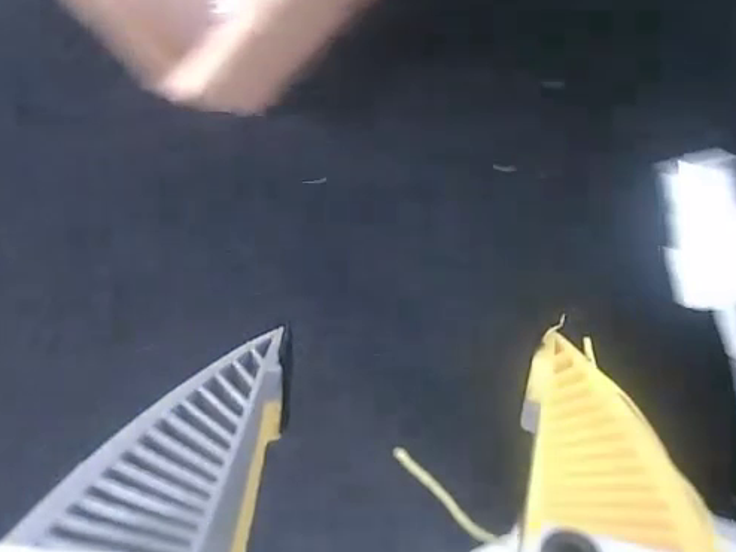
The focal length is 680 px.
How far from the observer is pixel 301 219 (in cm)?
22.7

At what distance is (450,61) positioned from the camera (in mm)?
210

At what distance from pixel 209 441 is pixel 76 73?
0.600 feet

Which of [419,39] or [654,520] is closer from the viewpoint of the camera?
[654,520]

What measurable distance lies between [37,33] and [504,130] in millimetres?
166

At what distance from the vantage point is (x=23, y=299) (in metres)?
0.25

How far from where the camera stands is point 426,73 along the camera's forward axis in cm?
21.2

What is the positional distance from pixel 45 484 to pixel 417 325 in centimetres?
15.4

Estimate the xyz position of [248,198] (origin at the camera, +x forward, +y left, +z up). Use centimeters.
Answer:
(23.0, 4.1, 2.6)

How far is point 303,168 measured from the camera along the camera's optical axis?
0.736 ft

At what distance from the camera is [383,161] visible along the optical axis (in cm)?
21.9

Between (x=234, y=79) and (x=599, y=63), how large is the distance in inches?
4.26

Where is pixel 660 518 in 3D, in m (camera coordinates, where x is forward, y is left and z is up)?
(0.085, -0.036, -0.030)

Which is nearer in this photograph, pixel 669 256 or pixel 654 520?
pixel 654 520

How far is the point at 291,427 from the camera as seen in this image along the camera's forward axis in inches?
9.35

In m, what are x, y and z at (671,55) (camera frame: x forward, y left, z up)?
(0.197, -0.088, 0.064)

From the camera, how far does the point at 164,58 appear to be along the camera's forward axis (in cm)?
22.2

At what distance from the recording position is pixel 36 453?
10.10 inches

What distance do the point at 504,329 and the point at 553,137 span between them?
2.44 inches

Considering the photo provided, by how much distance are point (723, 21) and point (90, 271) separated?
8.64 inches
